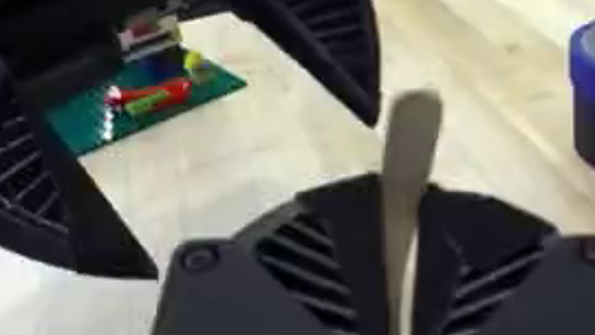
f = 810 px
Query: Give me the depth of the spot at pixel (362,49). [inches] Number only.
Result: 12.0
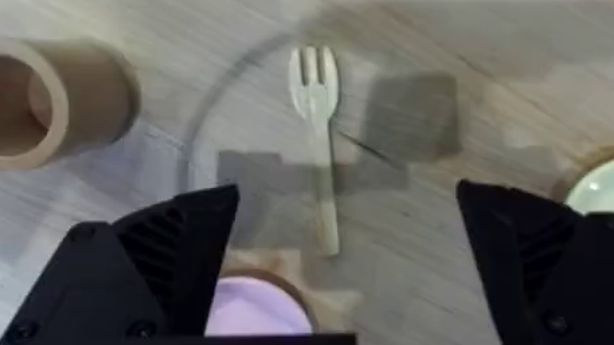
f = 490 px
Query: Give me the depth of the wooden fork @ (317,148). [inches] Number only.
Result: 10.4
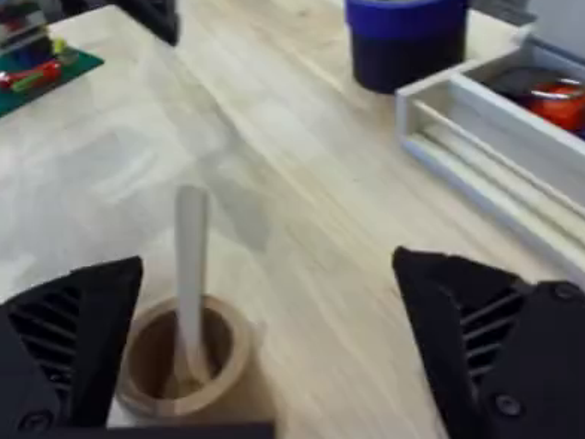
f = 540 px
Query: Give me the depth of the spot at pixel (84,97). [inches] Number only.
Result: 20.9
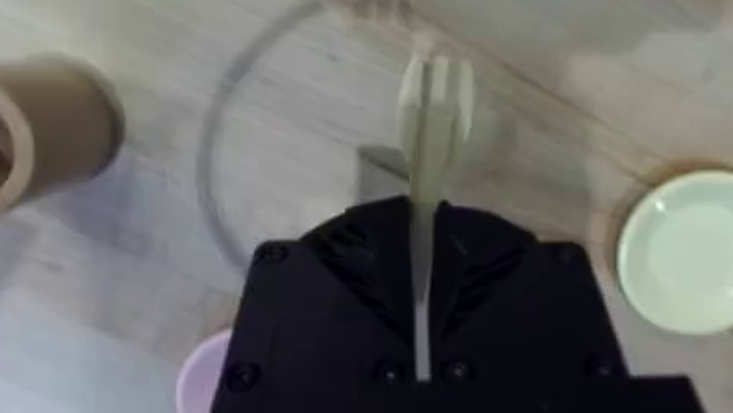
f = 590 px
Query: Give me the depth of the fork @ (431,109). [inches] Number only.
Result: 7.6
